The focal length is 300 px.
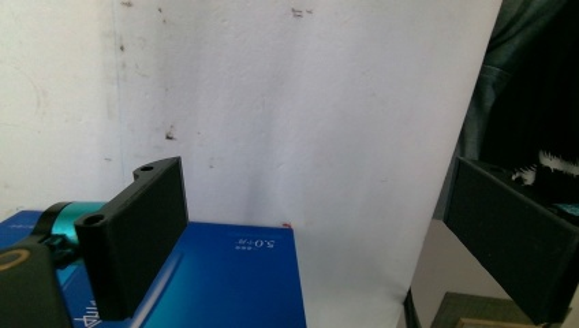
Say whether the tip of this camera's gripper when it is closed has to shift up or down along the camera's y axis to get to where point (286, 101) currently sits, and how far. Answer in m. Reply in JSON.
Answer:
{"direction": "up", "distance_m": 0.060}

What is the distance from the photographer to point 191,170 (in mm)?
264

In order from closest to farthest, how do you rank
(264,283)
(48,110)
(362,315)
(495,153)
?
(264,283)
(48,110)
(362,315)
(495,153)

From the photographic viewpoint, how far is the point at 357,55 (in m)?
0.242

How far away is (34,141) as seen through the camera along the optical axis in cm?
24.7

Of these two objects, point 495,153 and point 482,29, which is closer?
point 482,29

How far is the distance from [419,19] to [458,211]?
19.8 cm

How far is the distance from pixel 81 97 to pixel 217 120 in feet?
0.360

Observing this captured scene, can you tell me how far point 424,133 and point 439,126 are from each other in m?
0.015

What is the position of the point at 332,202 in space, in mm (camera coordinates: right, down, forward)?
(41, 37, 286)

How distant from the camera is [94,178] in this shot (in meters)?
0.261

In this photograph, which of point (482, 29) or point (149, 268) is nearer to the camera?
point (149, 268)

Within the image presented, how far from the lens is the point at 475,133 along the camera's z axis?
1.258ft

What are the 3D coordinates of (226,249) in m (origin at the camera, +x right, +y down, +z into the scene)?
(-0.054, 0.072, 0.249)

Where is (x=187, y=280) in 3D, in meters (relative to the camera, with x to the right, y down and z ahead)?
(-0.073, 0.084, 0.212)

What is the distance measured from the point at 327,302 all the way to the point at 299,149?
0.590 feet

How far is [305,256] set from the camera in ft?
0.997

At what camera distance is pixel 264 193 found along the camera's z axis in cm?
27.7

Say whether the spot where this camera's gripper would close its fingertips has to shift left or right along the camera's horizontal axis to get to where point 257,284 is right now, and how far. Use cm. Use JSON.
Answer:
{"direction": "left", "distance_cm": 3.3}

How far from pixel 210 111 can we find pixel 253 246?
0.397ft

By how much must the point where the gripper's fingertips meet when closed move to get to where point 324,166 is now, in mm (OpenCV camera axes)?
(22, -6, 159)

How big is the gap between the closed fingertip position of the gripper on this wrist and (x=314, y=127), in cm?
15.2

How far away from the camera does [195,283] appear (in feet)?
0.690

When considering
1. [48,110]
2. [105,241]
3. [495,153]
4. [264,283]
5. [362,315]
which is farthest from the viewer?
[495,153]

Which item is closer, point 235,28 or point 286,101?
point 235,28

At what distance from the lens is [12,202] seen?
0.865ft

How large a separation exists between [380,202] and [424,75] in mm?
122
